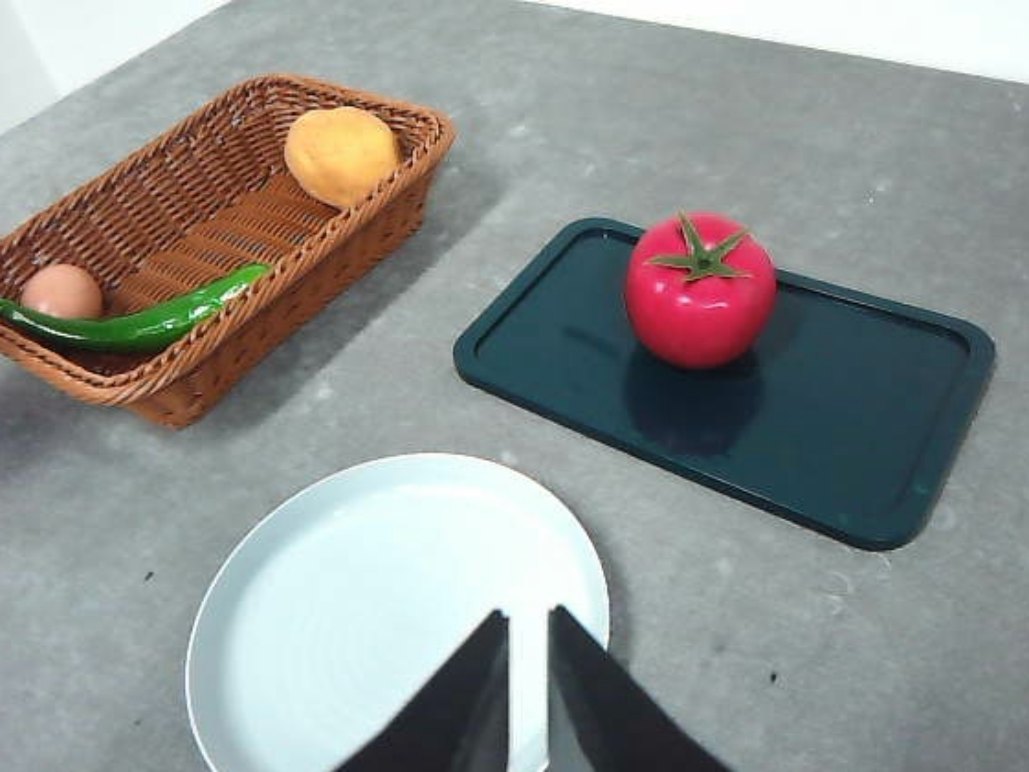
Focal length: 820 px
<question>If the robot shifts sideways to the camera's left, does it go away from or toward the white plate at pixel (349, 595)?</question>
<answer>toward</answer>
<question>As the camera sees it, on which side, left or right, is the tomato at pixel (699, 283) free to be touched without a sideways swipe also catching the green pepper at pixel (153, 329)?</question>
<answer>right</answer>
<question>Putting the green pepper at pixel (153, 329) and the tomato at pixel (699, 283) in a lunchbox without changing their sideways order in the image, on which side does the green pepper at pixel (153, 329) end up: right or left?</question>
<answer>left</answer>
